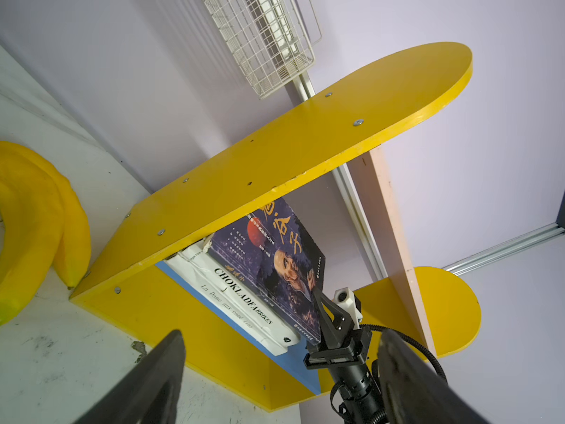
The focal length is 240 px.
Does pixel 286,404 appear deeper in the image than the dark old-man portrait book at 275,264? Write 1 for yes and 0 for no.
1
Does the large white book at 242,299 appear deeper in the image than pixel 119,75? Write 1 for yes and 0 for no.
0
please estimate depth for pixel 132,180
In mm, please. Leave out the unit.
491
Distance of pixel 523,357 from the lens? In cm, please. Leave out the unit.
61
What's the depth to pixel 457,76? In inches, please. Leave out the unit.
8
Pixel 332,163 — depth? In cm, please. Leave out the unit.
23
